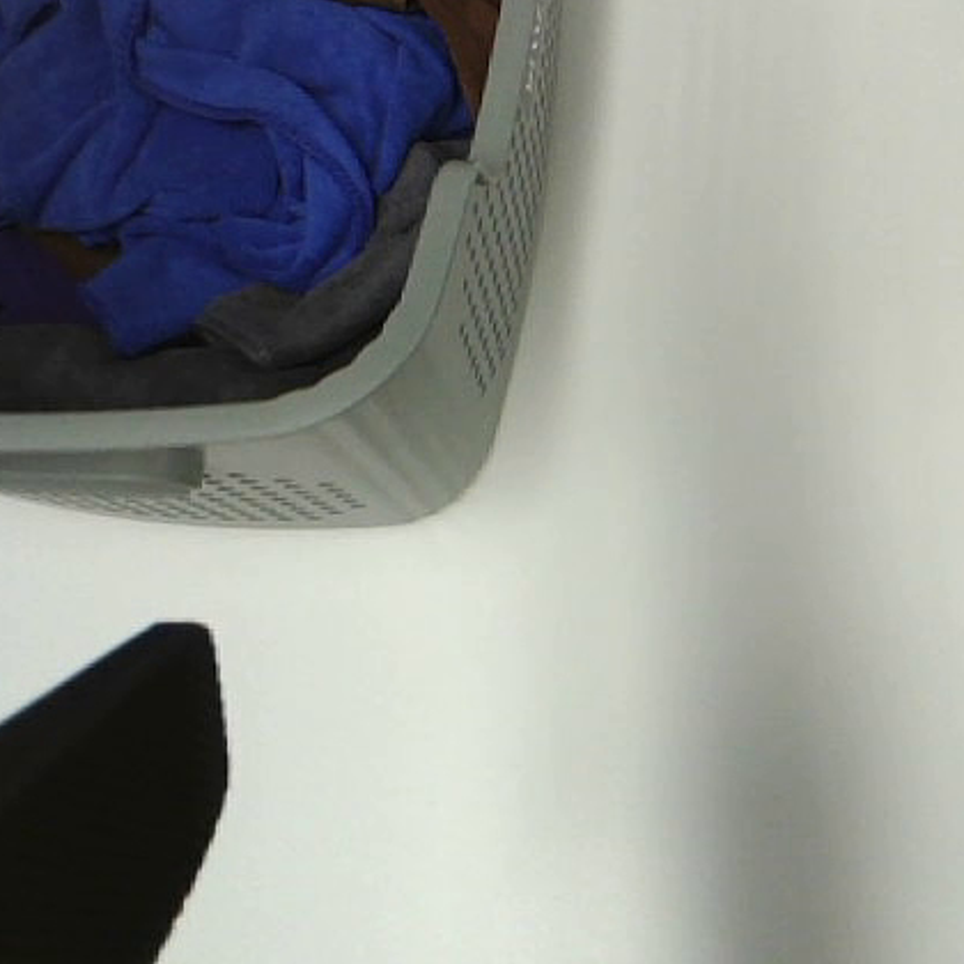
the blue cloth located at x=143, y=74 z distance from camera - 17.2 in.
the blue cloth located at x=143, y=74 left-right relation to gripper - Left.
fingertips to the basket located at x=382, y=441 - 7.7 in.
